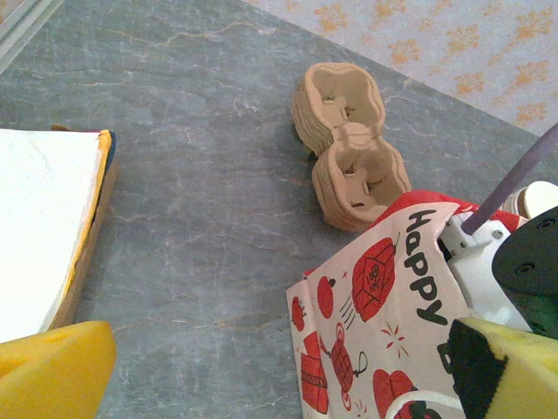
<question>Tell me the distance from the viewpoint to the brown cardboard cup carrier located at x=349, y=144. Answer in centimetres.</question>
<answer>40.8</answer>
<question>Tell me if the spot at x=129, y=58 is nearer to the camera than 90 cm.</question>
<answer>Yes.</answer>
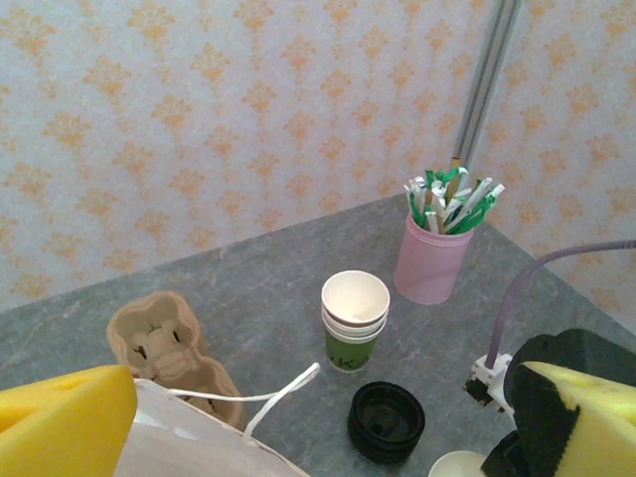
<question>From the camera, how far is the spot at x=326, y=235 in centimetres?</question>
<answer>81.7</answer>
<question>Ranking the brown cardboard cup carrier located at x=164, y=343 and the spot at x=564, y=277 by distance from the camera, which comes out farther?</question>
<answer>spot at x=564, y=277</answer>
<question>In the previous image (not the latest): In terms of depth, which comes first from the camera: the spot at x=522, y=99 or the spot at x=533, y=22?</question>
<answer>spot at x=533, y=22</answer>
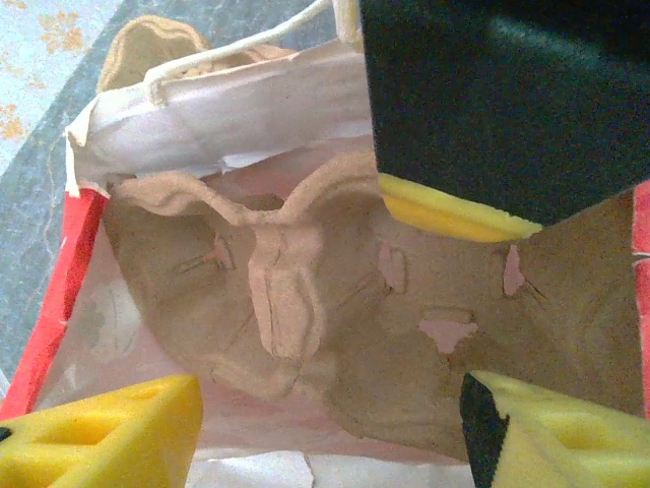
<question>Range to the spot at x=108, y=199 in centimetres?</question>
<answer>16.1</answer>
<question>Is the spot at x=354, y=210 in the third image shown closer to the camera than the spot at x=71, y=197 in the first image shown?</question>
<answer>Yes.</answer>
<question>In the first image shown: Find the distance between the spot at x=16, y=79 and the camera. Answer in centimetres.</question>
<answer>40.5</answer>
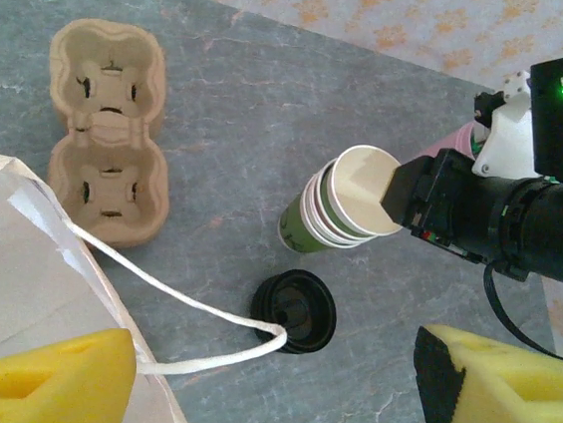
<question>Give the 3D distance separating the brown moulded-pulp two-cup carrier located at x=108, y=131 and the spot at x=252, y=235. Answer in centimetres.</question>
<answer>21.3</answer>
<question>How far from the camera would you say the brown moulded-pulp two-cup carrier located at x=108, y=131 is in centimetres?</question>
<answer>35.9</answer>
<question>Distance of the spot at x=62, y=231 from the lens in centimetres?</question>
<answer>19.2</answer>
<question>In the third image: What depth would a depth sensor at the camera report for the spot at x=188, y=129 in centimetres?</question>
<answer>15.2</answer>
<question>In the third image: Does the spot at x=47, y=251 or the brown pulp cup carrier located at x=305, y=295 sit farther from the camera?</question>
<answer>spot at x=47, y=251</answer>
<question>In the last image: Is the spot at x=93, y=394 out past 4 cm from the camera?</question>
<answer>Yes.</answer>
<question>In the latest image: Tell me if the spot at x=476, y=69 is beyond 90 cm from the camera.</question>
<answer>No.</answer>
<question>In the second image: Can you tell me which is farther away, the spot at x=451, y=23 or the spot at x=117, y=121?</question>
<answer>spot at x=451, y=23</answer>
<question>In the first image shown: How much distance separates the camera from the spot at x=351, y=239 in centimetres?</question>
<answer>46.0</answer>
